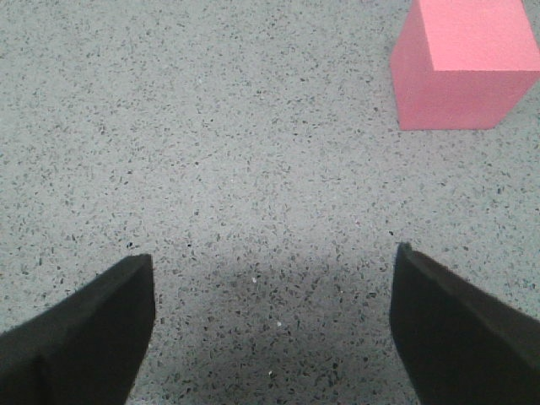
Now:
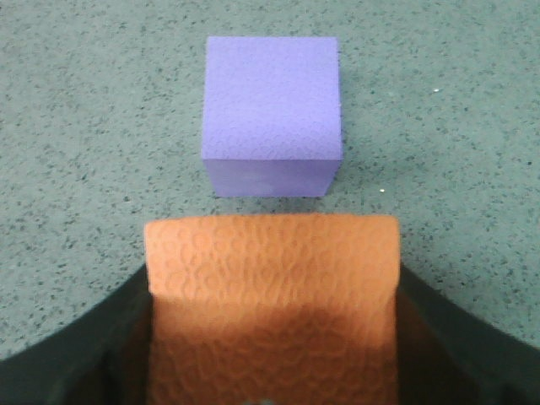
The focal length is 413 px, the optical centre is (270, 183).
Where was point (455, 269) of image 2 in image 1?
out of view
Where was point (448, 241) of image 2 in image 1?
out of view
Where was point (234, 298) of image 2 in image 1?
out of view
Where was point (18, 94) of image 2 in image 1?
out of view
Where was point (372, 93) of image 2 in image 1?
out of view
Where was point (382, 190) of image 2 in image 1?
out of view
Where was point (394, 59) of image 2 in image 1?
out of view
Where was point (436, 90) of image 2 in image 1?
out of view
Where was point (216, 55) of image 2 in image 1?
out of view
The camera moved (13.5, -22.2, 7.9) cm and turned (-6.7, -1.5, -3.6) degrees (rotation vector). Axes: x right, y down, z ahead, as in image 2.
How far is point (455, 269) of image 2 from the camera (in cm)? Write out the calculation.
In image 1: out of view, so can't triangulate
Estimated depth ≈ 21.8 cm
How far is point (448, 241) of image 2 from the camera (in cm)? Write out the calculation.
In image 1: out of view, so can't triangulate
Estimated depth ≈ 22.2 cm
